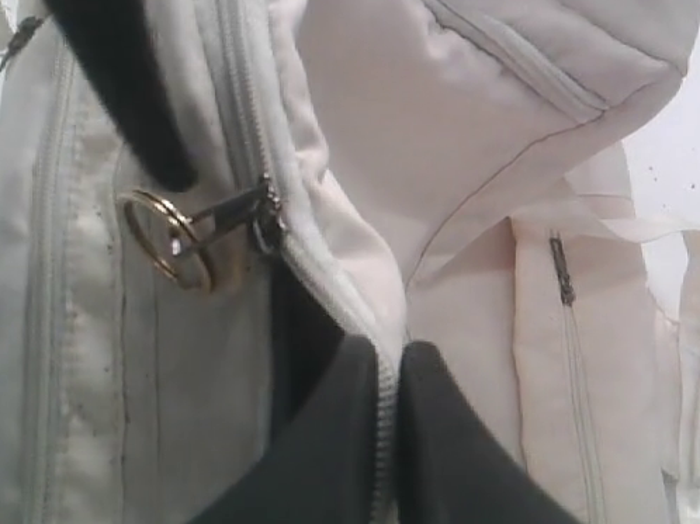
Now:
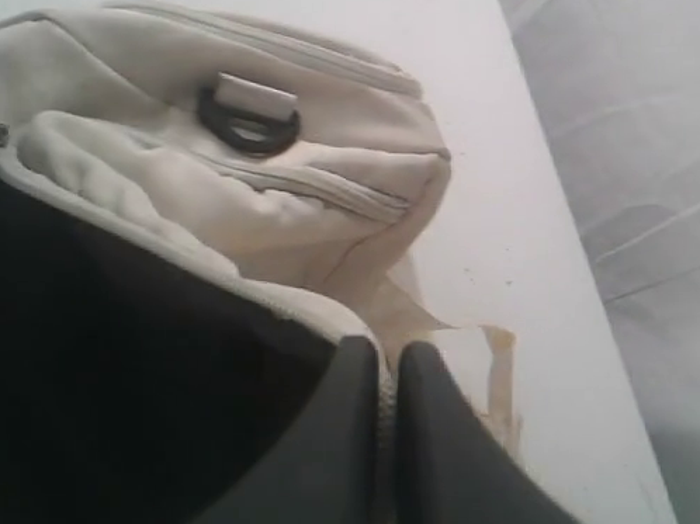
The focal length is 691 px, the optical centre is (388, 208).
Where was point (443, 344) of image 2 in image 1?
[627, 245]
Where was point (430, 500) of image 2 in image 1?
on the gripper
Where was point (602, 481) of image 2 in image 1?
out of view
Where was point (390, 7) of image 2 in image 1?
out of view
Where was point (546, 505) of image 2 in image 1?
on the gripper
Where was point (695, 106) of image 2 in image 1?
out of view
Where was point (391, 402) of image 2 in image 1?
on the gripper
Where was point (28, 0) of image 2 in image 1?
out of view
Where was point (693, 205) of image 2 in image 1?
out of view
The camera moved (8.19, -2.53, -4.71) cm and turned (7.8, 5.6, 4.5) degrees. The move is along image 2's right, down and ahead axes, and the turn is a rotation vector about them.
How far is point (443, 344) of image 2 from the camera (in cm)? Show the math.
Match in image 1: (627, 245)
Lens distortion: small
Without the rotation = (627, 245) rotated by (-7.8, -5.6, -4.5) degrees = (562, 322)
Parallax in x = 562 - 443 = 119 px
Pixels from centre = 562 - 388 = 174 px
Depth = (focal length × move right - pixels from centre × move ahead) / parallax = (691 × 8.19 - 174 × (-4.71)) / 119 = (5659.29 - (-819.54)) / 119 = 6478.83 / 119 = 54.4 cm
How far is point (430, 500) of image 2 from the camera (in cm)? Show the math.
Match in image 1: it moves with the camera, so can't triangulate
Depth by eye ≈ 7.2 cm
